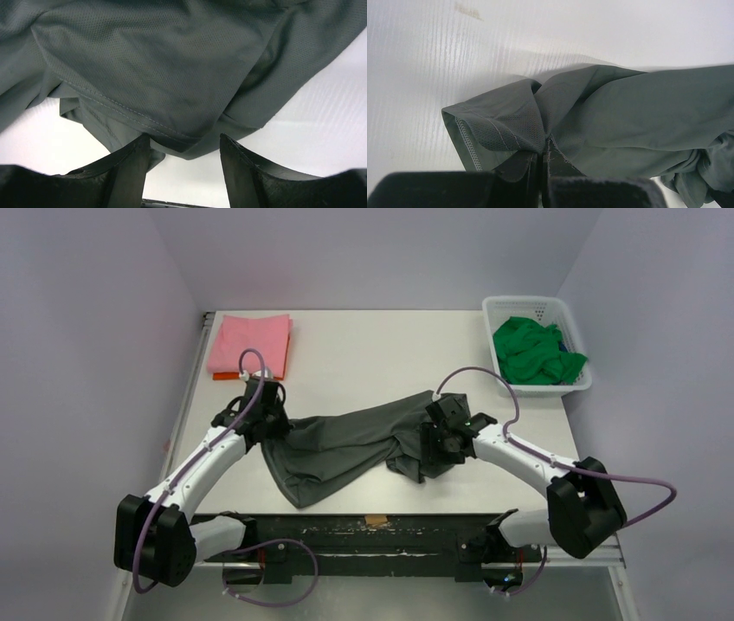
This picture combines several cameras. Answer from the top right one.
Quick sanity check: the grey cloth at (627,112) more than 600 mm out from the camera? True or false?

False.

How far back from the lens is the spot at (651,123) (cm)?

26.9 cm.

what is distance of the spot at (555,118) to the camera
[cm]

18.1 cm.

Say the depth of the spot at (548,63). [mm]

226 mm.

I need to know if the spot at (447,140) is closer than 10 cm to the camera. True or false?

False.

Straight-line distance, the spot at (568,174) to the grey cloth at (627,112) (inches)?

8.2 in.

